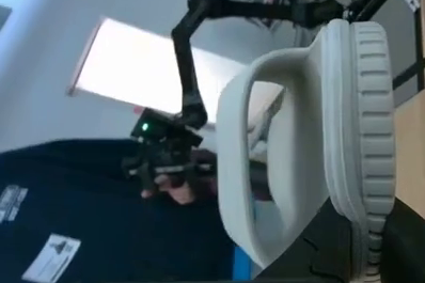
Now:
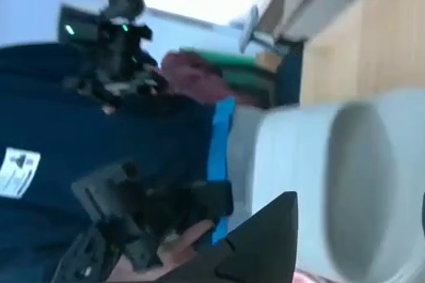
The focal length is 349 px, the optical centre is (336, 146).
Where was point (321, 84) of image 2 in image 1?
hidden
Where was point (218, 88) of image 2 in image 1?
hidden
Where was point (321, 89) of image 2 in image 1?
hidden
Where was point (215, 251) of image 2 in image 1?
on the gripper
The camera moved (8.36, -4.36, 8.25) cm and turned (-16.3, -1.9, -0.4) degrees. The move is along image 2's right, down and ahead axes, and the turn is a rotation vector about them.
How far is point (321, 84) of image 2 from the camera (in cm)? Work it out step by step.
Match in image 1: hidden, so can't triangulate
Estimated depth ≈ 30.8 cm
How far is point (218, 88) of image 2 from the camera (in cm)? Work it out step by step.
Match in image 1: hidden, so can't triangulate
Estimated depth ≈ 174.7 cm
